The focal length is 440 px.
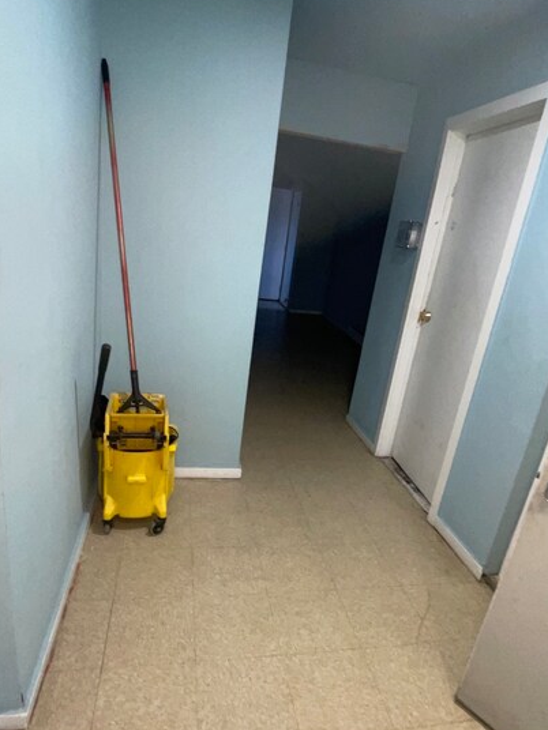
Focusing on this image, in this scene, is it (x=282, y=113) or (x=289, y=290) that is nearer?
(x=282, y=113)

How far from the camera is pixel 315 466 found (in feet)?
9.37

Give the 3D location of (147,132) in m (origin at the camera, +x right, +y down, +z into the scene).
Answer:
(-0.55, -1.00, 2.05)

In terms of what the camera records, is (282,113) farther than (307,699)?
Yes

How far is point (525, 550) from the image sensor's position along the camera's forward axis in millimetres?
1159

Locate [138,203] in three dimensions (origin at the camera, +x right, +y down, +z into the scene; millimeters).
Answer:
(-622, -720, 2107)

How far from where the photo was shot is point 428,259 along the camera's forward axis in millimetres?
2718

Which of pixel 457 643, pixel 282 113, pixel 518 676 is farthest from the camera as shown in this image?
pixel 282 113

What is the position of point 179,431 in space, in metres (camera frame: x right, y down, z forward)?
(-0.53, 0.39, 2.44)

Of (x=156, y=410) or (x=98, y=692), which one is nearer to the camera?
(x=98, y=692)

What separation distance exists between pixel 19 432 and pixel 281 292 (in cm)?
820

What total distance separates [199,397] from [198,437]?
10.2 inches

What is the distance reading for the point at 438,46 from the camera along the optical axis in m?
2.45

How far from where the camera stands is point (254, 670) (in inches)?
55.6

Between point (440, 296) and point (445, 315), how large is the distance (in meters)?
0.13

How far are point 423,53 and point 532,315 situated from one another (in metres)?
1.64

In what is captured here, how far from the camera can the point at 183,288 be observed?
2234 millimetres

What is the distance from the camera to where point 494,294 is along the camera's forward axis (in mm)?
2081

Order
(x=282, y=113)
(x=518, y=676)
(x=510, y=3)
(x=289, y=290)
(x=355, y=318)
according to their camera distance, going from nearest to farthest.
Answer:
(x=518, y=676) → (x=510, y=3) → (x=282, y=113) → (x=355, y=318) → (x=289, y=290)

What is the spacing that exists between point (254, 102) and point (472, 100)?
3.82ft

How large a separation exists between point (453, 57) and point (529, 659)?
9.38 ft

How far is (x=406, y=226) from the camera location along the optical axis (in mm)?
2890

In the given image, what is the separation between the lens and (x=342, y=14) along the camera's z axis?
222cm
